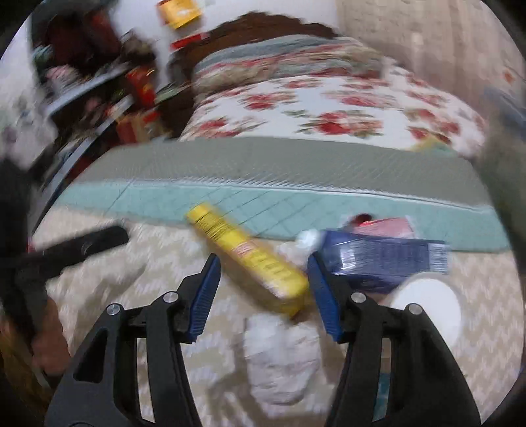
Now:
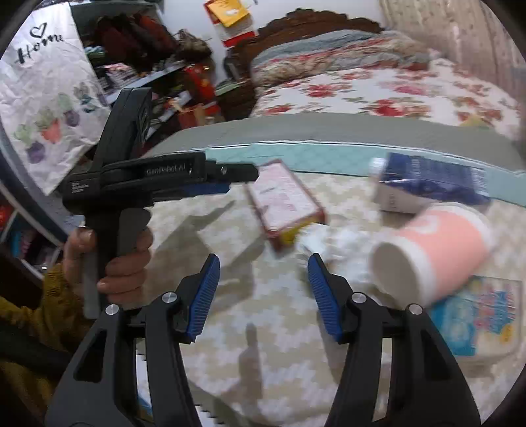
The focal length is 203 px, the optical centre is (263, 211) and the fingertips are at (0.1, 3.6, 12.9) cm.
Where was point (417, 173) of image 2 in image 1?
[358, 264]
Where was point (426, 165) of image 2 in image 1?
[371, 250]
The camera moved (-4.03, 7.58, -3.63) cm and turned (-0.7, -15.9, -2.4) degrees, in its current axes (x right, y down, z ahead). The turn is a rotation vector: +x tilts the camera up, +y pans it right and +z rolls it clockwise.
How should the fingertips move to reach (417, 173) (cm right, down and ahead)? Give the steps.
Same point in image 1: (358, 264)
Lens distortion: too large to triangulate
Depth ≈ 14.2 cm
Right of the camera ≈ 13.9 cm
Down from the camera ≈ -3.4 cm
Offset = (right, down, depth) - fingertips = (13.9, -3.4, 14.2) - (0.1, 3.6, 12.9) = (13.8, -7.0, 1.3) cm
Between the fingers? no
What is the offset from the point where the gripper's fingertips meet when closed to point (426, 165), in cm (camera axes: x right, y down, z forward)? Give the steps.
Same point in image 1: (371, 250)
Lens distortion: too large to triangulate
Depth ≈ 14.1 cm
Right of the camera ≈ 15.3 cm
Down from the camera ≈ -4.3 cm
Offset = (right, down, depth) - fingertips = (15.3, -4.3, 14.1) - (0.1, 3.6, 12.9) = (15.2, -7.9, 1.2) cm
Between the fingers? no
